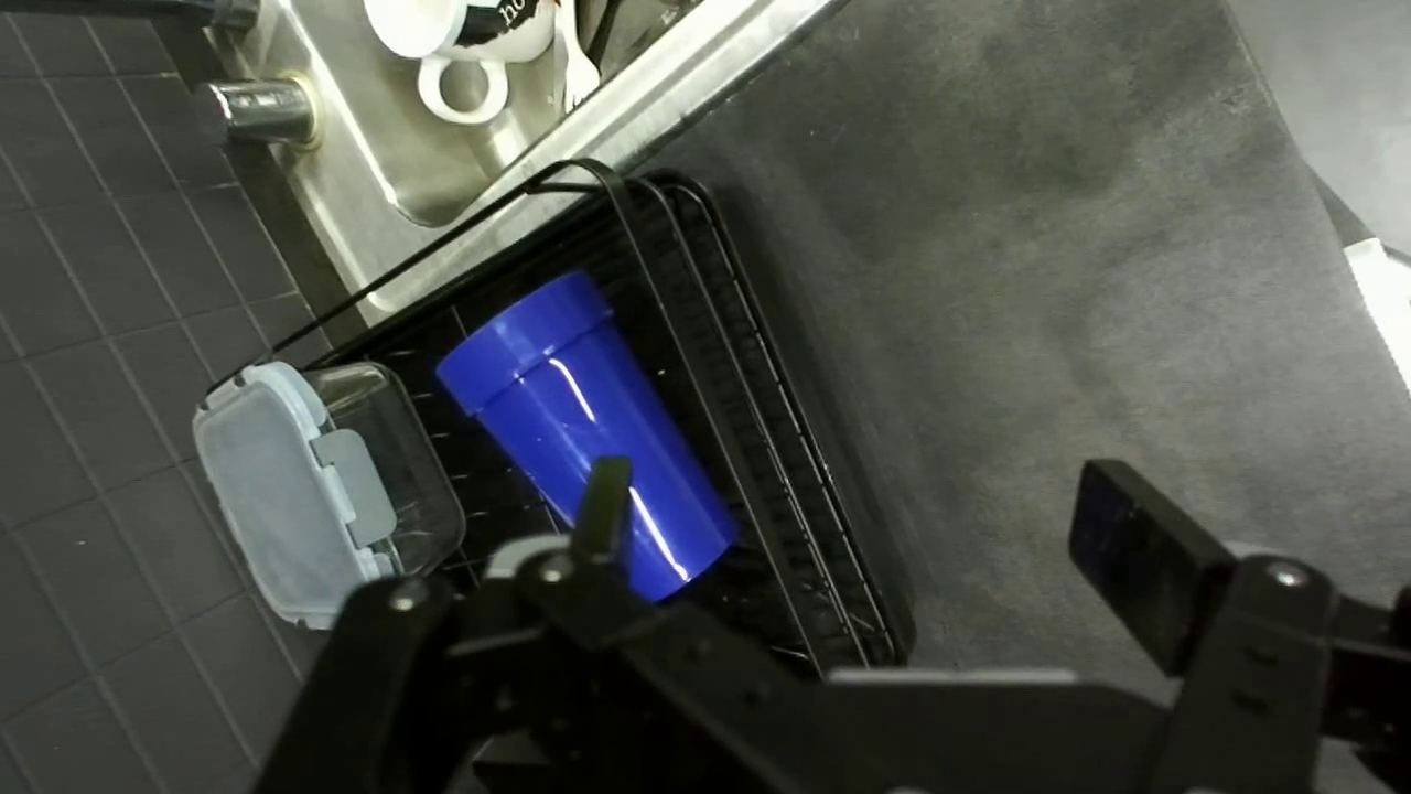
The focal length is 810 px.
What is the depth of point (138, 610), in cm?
51.5
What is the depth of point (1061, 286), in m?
0.354
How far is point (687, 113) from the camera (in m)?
0.429
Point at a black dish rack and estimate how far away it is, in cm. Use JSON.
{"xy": [761, 442], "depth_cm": 40.6}
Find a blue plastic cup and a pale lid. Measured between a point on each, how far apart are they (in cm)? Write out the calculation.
Blue plastic cup: pixel (596, 408), depth ~ 37.5 cm
Pale lid: pixel (282, 496), depth ~ 45.9 cm
Offset across the image ~ 19.6 cm
Depth offset = 45.9 - 37.5 = 8.4 cm
Straight-line distance = sqrt(offset across the image**2 + depth offset**2) = sqrt(19.6**2 + 8.4**2) = 21.3 cm
